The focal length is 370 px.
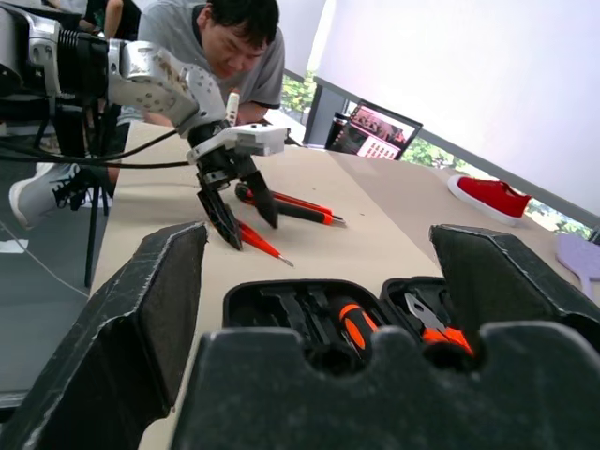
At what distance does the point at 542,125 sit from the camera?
31.93 inches

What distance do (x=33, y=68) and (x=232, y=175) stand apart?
0.633 feet

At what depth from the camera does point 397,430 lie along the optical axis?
0.039 m

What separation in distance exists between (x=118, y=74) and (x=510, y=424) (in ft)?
1.230

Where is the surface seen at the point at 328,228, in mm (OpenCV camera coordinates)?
(44, 8, 487)

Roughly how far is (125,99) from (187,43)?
670mm

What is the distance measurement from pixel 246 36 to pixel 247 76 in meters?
0.164

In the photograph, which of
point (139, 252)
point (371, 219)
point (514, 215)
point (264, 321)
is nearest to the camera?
point (139, 252)

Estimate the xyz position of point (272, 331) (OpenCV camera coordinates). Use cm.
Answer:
(-0.3, 1.6, 5.3)

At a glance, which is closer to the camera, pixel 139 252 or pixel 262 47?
pixel 139 252

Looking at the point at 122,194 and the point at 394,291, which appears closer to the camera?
the point at 394,291

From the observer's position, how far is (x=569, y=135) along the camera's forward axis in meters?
0.766

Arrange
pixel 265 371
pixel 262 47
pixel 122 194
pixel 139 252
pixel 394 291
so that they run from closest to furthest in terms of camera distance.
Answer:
pixel 265 371 < pixel 139 252 < pixel 394 291 < pixel 122 194 < pixel 262 47

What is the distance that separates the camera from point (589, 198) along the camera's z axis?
2.394 feet

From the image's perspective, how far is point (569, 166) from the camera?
0.763 m

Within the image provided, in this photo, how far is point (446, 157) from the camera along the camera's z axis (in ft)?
3.332

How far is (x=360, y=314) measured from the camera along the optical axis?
0.308 metres

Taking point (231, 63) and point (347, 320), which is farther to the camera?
point (231, 63)

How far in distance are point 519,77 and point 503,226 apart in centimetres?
42.4

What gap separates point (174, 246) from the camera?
77mm

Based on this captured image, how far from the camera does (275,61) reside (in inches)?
41.37

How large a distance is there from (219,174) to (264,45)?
60.2 centimetres

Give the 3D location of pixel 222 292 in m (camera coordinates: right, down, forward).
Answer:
(-0.064, 0.061, 0.325)
